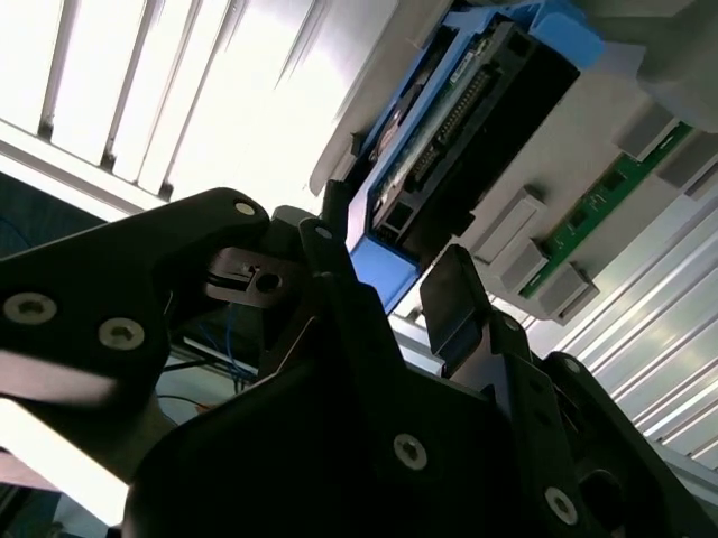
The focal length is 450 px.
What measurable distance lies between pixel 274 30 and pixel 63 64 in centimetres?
12.6

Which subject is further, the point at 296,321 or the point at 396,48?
the point at 396,48

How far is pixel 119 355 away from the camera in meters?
0.062

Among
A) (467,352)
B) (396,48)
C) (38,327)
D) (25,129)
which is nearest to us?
(38,327)

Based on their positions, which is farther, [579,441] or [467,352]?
[467,352]

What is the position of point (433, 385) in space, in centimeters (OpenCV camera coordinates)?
(1.5, 2.4, 8.9)

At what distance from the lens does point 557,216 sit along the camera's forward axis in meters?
0.289

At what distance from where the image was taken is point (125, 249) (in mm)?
80

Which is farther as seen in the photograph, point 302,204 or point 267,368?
point 302,204

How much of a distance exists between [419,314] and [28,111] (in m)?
0.291

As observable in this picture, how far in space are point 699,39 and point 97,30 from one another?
278 mm

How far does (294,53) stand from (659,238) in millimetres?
268

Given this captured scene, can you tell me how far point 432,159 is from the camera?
0.407 ft

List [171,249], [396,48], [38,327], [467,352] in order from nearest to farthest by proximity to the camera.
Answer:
[38,327], [171,249], [467,352], [396,48]

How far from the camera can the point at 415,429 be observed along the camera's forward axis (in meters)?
0.068

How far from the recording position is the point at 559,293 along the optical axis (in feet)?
0.998

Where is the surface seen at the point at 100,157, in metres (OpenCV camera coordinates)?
(-0.165, -0.070, 0.283)

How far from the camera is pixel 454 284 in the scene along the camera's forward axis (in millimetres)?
141

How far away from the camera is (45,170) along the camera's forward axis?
0.944 feet

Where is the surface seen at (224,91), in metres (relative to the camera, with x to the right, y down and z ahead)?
(-0.079, -0.104, 0.261)

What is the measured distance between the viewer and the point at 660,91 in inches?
4.94

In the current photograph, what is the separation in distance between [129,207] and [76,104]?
7.0cm

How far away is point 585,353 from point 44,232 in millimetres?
1380
